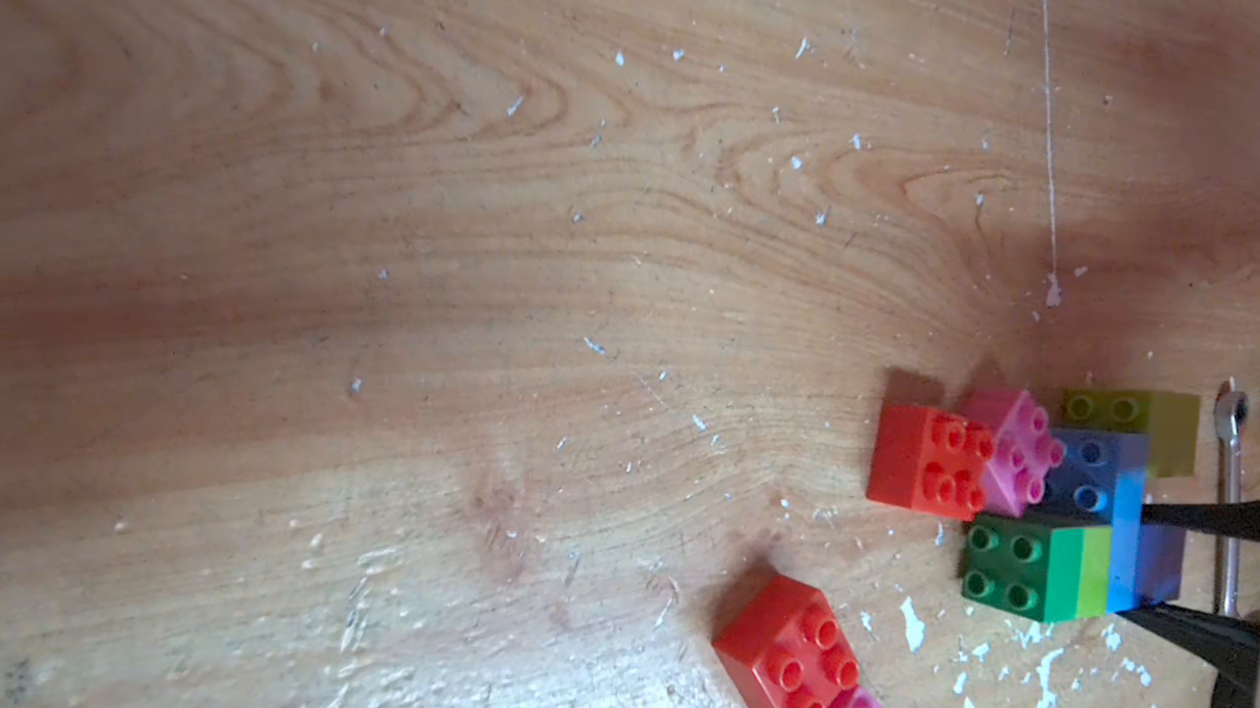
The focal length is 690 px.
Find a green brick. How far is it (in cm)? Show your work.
Position in the image: (1033, 566)
Edges: (964, 563), (1108, 574)
Apparent span = √((1108 - 964)² + (574 - 563)²) = 144 px
Actual span ≈ 5.1 cm
Depth = focal length × actual span / apparent span = 690 × 5.1 / 144 = 24.4 cm
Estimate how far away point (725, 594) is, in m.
0.21
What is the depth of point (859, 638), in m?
0.24
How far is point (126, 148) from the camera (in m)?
0.13
